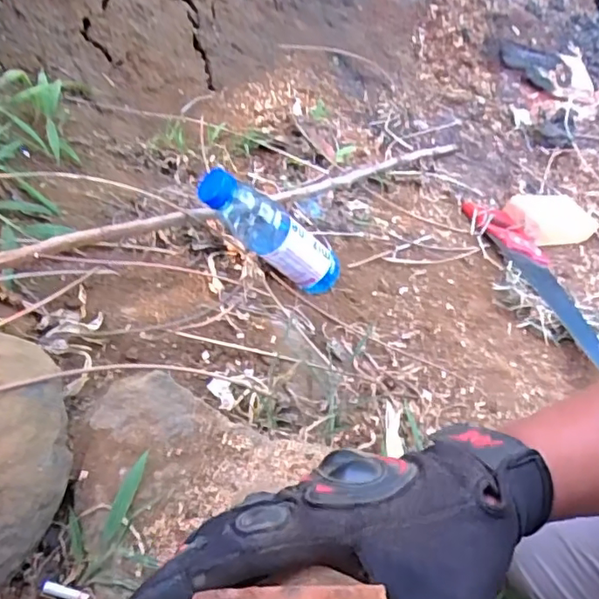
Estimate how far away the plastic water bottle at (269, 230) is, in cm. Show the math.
Edges: (202, 177), (333, 286)
Actual span ≈ 20.7 cm
Span in pixels = √((333 − 202)² + (286 − 177)²) = 170 px
Focal length ≈ 580 px
Distance from the camera = focal length × actual span / span in pixels = 580 × 20.7 / 170 = 70.6 cm
